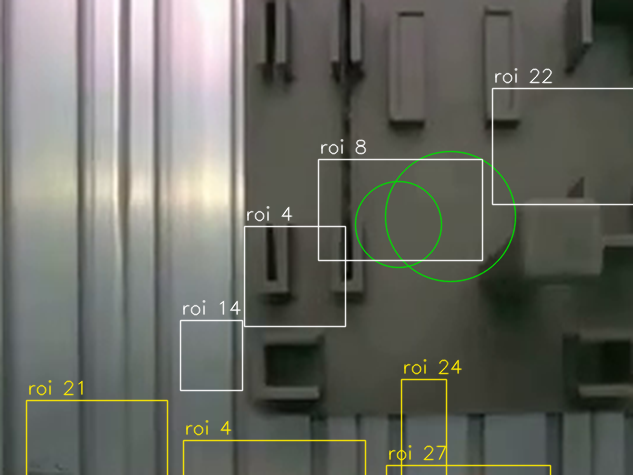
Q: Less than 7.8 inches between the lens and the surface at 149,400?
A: No.
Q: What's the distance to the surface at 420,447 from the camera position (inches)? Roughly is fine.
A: Roughly 18 inches.
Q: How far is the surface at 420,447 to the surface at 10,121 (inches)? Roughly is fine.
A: Roughly 11 inches.
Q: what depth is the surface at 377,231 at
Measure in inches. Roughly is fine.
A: Roughly 19 inches.
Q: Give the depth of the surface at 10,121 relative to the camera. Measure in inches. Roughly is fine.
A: Roughly 20 inches.
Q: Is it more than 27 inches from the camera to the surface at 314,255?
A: No.
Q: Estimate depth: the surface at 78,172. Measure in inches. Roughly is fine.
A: Roughly 20 inches.
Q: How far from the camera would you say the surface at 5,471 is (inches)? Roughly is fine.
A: Roughly 19 inches.
